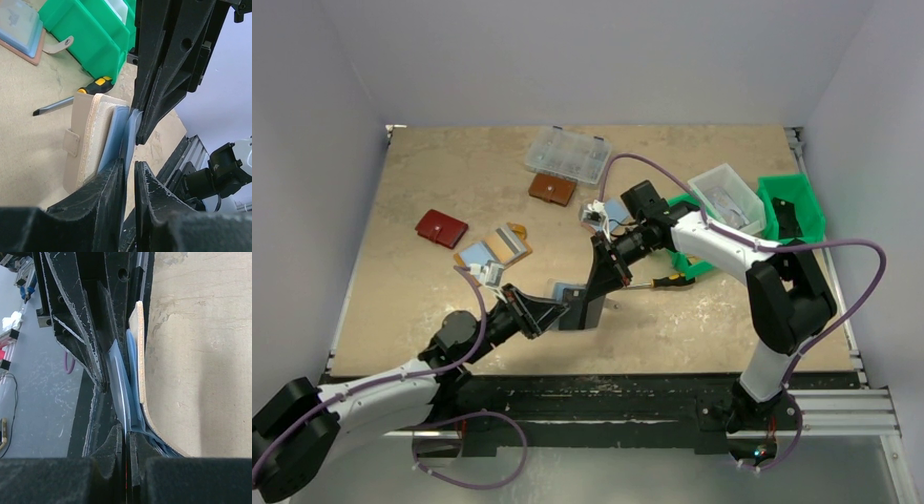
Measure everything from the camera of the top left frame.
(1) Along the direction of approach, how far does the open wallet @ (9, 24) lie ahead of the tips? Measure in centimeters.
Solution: 23.1 centimeters.
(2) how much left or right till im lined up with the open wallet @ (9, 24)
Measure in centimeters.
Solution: It's 17.2 centimeters to the left.
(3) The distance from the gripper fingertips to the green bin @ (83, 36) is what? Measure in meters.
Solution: It measures 0.308 meters.
